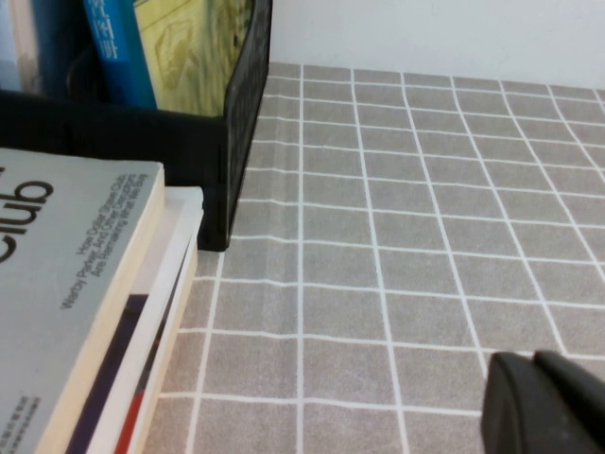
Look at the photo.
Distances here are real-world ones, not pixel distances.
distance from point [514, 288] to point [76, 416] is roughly 27 centimeters
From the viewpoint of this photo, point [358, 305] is 34 centimeters away.
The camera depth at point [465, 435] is 29 centimeters.
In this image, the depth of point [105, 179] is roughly 29 centimeters.
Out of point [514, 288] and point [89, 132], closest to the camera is point [89, 132].
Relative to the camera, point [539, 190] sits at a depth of 46 centimeters.
